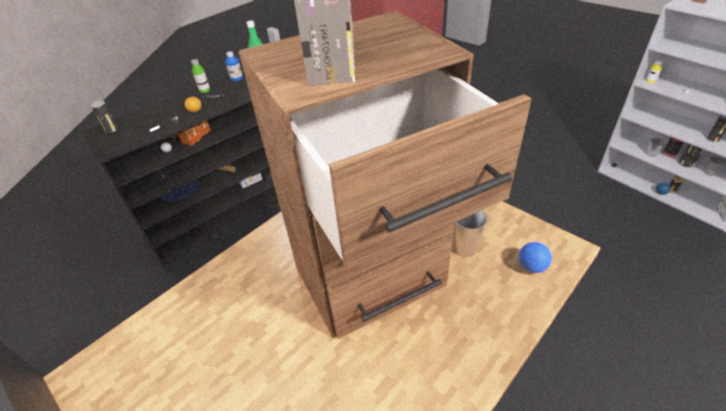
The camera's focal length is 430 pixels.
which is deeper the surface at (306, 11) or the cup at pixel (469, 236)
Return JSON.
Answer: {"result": "cup at pixel (469, 236)"}
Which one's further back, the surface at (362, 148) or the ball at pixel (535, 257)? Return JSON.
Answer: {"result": "ball at pixel (535, 257)"}
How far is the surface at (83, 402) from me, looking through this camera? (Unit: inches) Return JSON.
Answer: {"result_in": 30.6}
